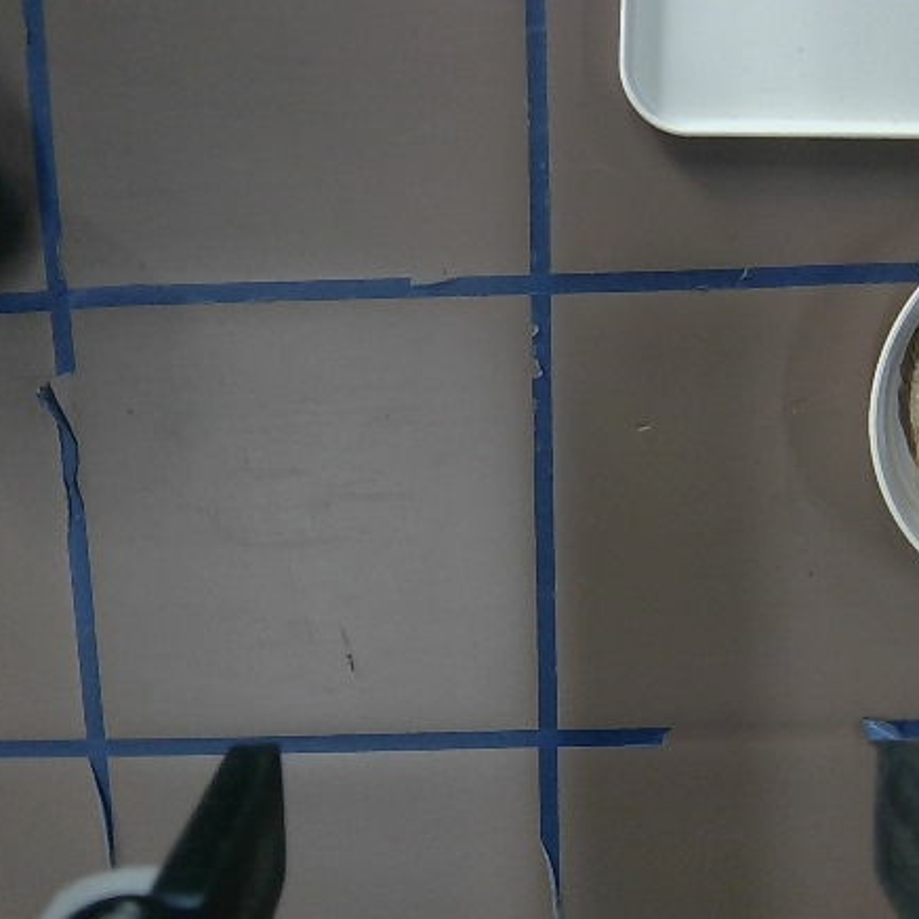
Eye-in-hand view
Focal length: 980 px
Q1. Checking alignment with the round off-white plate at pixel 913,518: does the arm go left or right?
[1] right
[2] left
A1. 1

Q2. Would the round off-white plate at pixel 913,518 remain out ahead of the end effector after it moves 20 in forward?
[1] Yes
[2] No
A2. 2

